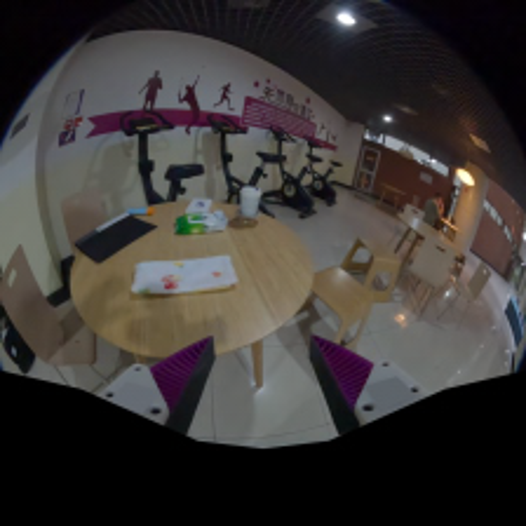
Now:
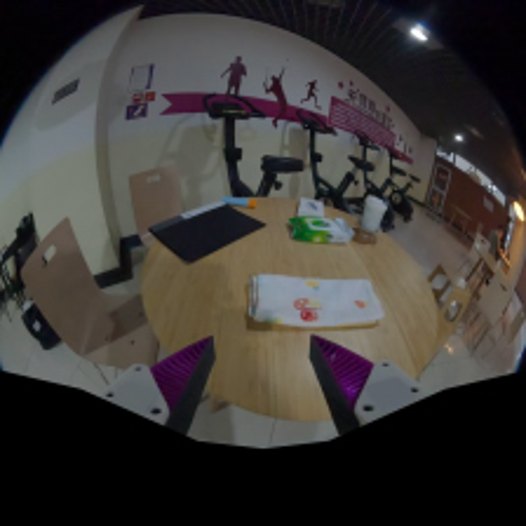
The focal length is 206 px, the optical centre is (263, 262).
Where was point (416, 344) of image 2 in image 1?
[277, 301]
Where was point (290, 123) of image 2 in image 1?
[202, 128]
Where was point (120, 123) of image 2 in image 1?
[54, 150]
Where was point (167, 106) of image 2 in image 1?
[92, 129]
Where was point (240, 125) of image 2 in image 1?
[154, 138]
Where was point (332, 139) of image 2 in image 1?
[244, 138]
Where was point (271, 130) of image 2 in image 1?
[184, 137]
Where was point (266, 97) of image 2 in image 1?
[180, 107]
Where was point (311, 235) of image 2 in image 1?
[189, 229]
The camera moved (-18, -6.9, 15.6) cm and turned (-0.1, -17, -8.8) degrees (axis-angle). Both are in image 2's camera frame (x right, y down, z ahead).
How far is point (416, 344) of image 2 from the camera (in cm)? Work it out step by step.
Same point in image 1: (277, 301)
Lens distortion: too large to triangulate
Depth ≈ 34.2 cm
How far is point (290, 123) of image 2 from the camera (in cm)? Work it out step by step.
Same point in image 1: (202, 128)
Lens distortion: too large to triangulate
Depth ≈ 208.3 cm
